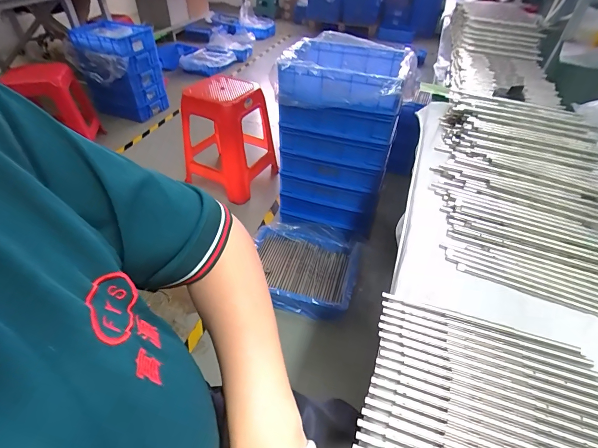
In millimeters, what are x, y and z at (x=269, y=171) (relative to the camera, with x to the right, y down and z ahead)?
(-163, -293, 1873)

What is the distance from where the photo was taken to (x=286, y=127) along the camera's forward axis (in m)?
1.215

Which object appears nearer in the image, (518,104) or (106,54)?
(518,104)

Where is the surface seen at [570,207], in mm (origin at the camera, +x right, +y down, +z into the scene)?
(397, -24, 488)

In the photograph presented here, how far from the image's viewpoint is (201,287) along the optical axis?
0.291 metres

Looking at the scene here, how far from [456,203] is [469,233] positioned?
0.055m

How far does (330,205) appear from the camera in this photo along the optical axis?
1357 millimetres

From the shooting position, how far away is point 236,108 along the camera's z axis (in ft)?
4.894

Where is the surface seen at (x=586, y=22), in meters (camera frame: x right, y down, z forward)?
(1.016, -0.713, 1.179)

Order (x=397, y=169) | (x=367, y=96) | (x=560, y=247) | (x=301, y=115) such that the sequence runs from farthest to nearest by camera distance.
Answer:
(x=397, y=169) > (x=301, y=115) > (x=367, y=96) > (x=560, y=247)

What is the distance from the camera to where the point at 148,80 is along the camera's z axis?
226.0 centimetres

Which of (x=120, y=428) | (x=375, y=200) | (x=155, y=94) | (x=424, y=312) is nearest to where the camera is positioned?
(x=120, y=428)

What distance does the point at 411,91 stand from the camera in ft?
3.508

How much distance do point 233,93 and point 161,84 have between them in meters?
1.087

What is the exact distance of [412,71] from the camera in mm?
1010

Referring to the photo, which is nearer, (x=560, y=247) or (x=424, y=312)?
(x=424, y=312)

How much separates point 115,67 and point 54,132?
7.448ft

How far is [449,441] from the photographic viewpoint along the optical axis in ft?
0.912

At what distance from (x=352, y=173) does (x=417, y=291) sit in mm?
889

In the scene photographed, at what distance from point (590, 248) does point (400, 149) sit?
4.254 ft

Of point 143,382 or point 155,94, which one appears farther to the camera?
point 155,94

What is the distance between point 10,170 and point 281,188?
1.248m

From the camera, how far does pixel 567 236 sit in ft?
1.477
